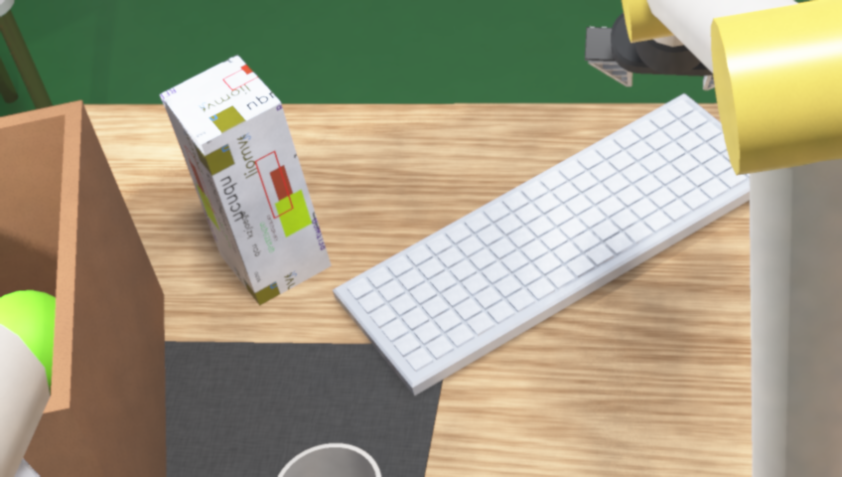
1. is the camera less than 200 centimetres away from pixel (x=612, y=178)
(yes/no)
Yes.
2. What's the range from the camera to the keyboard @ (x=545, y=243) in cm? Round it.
134 centimetres.
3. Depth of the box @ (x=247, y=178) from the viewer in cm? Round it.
128 centimetres.
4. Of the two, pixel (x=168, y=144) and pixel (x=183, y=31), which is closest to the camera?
Pixel (x=168, y=144).
